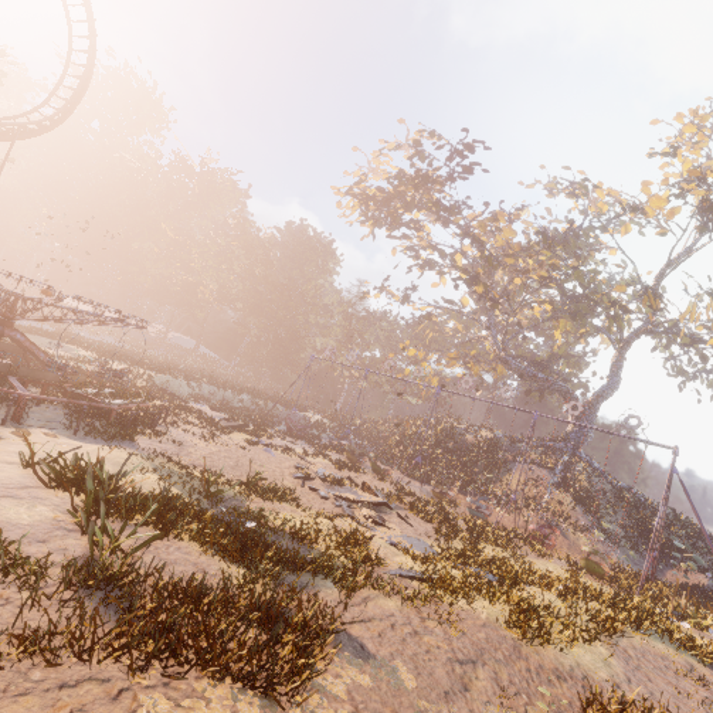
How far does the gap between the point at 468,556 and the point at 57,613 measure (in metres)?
13.0

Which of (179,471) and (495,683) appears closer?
(495,683)

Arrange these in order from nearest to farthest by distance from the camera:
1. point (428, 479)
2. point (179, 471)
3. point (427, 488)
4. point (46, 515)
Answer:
point (46, 515) → point (179, 471) → point (427, 488) → point (428, 479)

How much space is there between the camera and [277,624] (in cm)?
642

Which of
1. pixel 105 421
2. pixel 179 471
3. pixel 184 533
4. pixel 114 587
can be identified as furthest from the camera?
pixel 105 421

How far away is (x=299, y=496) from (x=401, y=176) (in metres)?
25.4

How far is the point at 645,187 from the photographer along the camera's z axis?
3528 centimetres

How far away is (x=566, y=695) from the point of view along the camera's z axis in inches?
342

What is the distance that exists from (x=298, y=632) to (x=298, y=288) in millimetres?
74100

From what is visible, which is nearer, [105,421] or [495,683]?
[495,683]

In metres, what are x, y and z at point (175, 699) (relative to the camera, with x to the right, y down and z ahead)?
(-1.99, 3.72, 5.06)

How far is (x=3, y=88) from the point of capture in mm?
54881

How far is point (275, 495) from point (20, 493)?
808 centimetres

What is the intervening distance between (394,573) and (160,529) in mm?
5539

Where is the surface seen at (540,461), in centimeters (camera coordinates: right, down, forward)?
(1318, 745, 3380)

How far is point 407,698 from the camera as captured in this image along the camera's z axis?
6.59 meters

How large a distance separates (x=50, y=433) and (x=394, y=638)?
1157cm

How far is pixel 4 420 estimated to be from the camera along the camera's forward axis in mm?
12468

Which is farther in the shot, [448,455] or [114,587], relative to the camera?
[448,455]

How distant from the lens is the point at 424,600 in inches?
393

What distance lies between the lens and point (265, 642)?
20.1ft

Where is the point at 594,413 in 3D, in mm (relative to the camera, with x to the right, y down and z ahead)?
(18807, 4389, 37256)

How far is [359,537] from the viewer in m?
12.0
